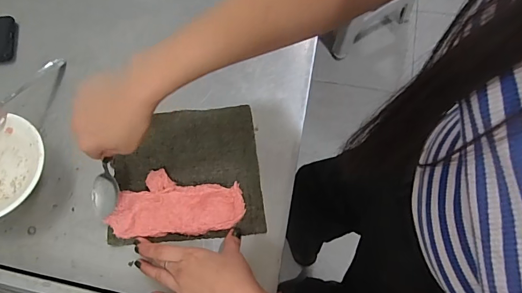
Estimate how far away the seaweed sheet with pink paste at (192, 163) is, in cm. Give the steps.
Endpoints: (104, 164), (259, 164)
Real span: about 20.0 cm
Span in the image = 259 - 104 = 155 px
Focal length: about 370 px
Distance from the camera = focal length * real span / span in the image = 370 * 20.0 / 155 = 47.7 cm
